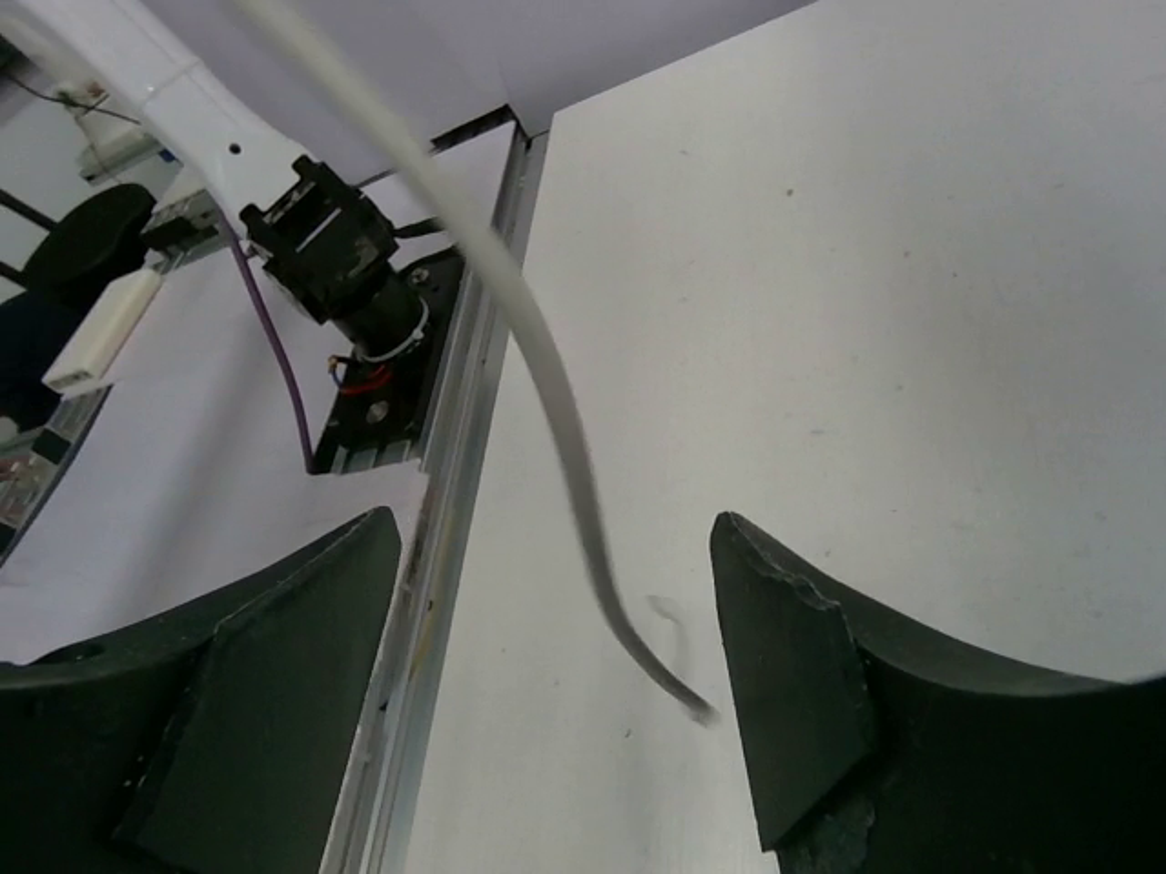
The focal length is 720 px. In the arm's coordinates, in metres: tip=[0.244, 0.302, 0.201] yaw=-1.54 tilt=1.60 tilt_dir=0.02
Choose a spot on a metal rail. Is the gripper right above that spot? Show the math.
Metal rail: at (447, 492)
Going straight down, the gripper lands at: (762, 774)
Error right in the picture ≈ -0.174 m
Error up in the picture ≈ 0.193 m
Picture right, in the arm's axes = (cos(yaw), sin(yaw)) = (cos(-1.54), sin(-1.54)) = (0.031, -1.000)
Picture up, in the arm's axes = (-sin(yaw), cos(yaw)) = (1.000, 0.031)
Move = error right × picture right + error up × picture up = -0.174 × (0.031, -1.000) + 0.193 × (1.000, 0.031) = (0.188, 0.180) m
Goal = tip + move = (0.244, 0.302) + (0.188, 0.180) = (0.432, 0.482) m
Length of the move = √(0.188² + 0.180²) = 0.260 m
Lined up (within 0.02 m)? 0.260 ≥ 0.02, so no
